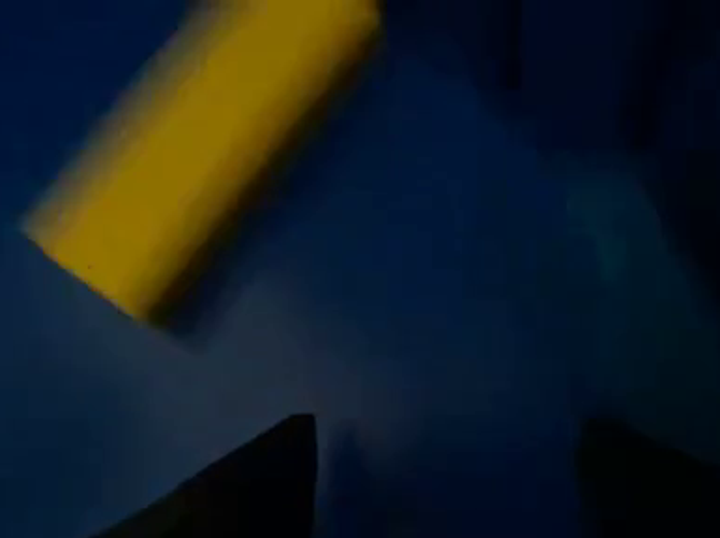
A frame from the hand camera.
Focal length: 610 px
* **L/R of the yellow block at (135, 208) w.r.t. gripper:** left
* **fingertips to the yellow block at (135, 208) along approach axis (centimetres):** 3.5
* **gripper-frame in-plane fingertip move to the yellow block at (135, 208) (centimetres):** left by 6.6 / up by 3.6
